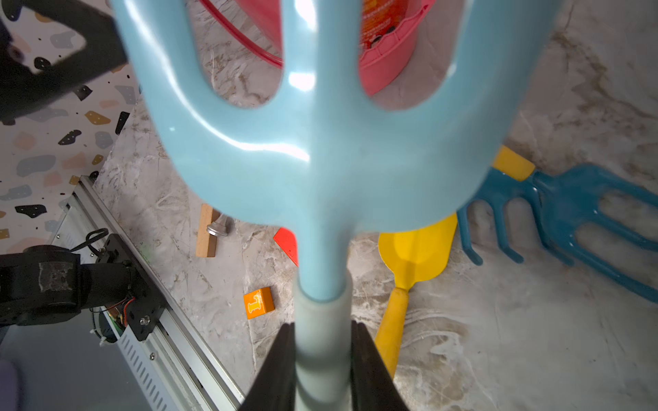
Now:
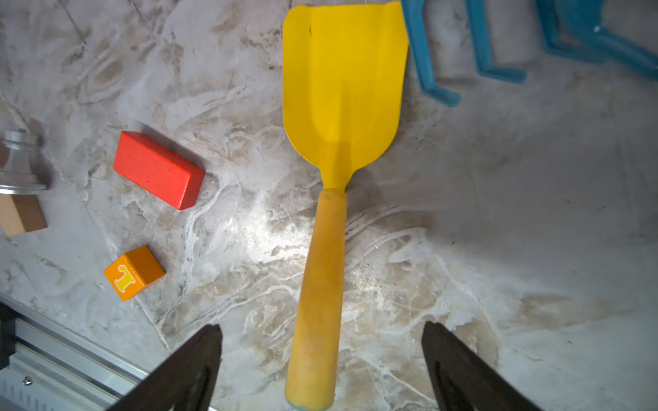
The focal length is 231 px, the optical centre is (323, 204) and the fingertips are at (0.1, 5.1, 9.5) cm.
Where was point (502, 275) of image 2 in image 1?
[516, 390]
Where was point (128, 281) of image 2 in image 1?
[256, 306]
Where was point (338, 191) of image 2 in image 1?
[404, 291]
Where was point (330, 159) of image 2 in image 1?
[401, 269]
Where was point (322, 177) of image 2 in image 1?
[395, 279]
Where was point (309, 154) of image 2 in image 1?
[389, 263]
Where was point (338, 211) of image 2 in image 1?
[402, 303]
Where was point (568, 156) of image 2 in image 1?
[563, 315]
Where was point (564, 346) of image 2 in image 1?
out of view
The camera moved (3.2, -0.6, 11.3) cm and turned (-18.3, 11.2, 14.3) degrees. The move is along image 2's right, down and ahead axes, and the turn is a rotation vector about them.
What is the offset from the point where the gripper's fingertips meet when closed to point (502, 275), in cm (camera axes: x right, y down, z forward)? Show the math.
In image 1: (516, 390)
Lens distortion: small
Corrected for the turn = (516, 390) rotated by (18.3, -11.2, -14.3) degrees = (451, 244)
Disparity in x = 451 - 502 = -51 px
Pixels from centre = 451 - 323 = 128 px
Depth = (focal length * move right - pixels from centre * move ahead) / disparity = (231 * 3.2 - 128 * 11.3) / (-51) = (739.2 - 1446.4) / (-51) = -707.2 / (-51) = 13.9 cm
Right of the camera ~ 10.8 cm
Down from the camera ~ 4.0 cm
Offset = (right, down, depth) - fingertips = (10.8, 4.0, 13.9) - (0.1, 5.1, 9.5) = (10.7, -1.1, 4.4) cm
If I closed now, would that point be between the fingertips? no
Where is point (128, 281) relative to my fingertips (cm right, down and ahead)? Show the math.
In image 1: (256, 306)
Lens distortion: small
Corrected for the turn = (256, 306) rotated by (18.3, -11.2, -14.3) degrees = (231, 249)
Disparity in x = 231 - 128 = 103 px
Pixels from centre = 231 - 323 = -92 px
Depth = (focal length * move right - pixels from centre * move ahead) / disparity = (231 * 3.2 - (-92) * 11.3) / 103 = (739.2 - (-1039.6)) / 103 = 1778.8 / 103 = 17.3 cm
Right of the camera ~ -14.7 cm
Down from the camera ~ 5.4 cm
Offset = (right, down, depth) - fingertips = (-14.7, 5.4, 17.3) - (0.1, 5.1, 9.5) = (-14.8, 0.3, 7.8) cm
If I closed now, would that point be between the fingertips? no
